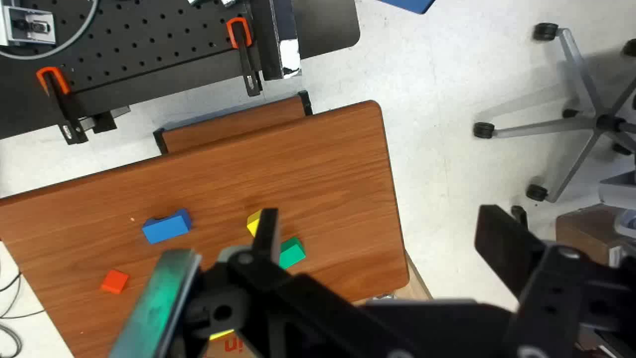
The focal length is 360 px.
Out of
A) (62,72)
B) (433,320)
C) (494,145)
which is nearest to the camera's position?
(433,320)

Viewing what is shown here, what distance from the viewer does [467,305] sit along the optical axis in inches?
3.77

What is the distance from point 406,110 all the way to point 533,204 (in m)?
0.705

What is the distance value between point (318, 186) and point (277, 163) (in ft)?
0.245

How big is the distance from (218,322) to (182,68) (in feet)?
1.613

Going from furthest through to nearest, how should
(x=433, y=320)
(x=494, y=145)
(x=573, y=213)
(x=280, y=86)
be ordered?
(x=573, y=213), (x=494, y=145), (x=280, y=86), (x=433, y=320)

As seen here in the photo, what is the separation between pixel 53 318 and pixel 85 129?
0.313m

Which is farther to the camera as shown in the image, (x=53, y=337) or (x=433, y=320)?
(x=53, y=337)

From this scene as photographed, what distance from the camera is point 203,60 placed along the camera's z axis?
52.8cm

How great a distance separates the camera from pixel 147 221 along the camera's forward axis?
1.784ft

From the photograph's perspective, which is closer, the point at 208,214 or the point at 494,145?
the point at 208,214

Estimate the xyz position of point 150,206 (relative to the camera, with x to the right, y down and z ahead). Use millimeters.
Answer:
(-252, 39, 547)

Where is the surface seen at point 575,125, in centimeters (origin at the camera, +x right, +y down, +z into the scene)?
(86.5, -18.4, 122.9)

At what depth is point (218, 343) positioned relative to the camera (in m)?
0.663

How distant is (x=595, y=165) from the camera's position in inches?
58.65

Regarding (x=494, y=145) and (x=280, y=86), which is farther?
(x=494, y=145)

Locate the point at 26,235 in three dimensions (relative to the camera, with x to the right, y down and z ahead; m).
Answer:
(-0.431, 0.082, 0.539)

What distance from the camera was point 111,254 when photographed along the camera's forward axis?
1.861 feet

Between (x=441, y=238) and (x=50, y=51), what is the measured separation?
1.418 meters

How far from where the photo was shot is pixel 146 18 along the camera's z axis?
496 mm

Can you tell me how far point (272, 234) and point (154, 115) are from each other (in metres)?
1.256

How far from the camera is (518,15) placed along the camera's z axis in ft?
4.076

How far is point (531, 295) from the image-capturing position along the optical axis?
0.089m
